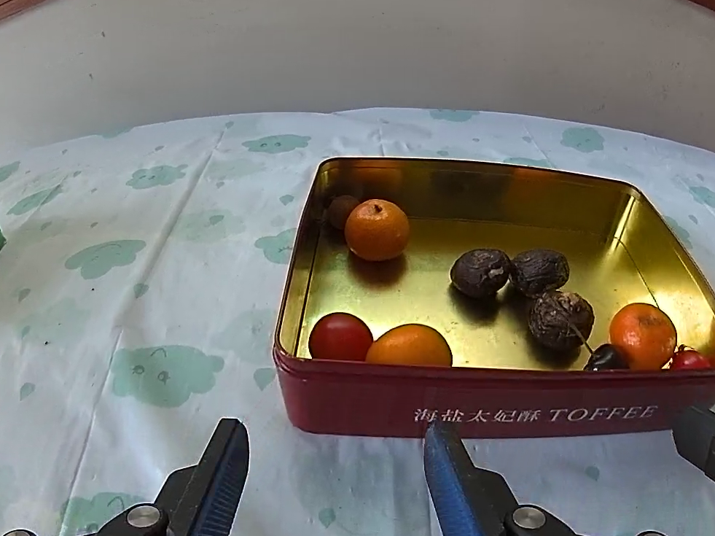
Query: Panning which way, right or left, would be a mistake if you want the small brown fruit located at (479,272) centred in the shot?
Result: Left.
Query: Sweeping upward from the bottom border of the picture, would the orange located at (377,226) be reached before the red fruit located at (337,335)?
Result: No.
Query: If the aim is to nudge the red fruit located at (337,335) so it ends up further from the small brown fruit located at (479,272), should the gripper contact the red fruit located at (337,335) on its left or right side from the camera's perspective?
Result: Right.
Query: If you cropped rows off the bottom of the photo one at a time, which of the red fruit located at (337,335) or the orange located at (377,226) would disappear first?
Result: The red fruit.
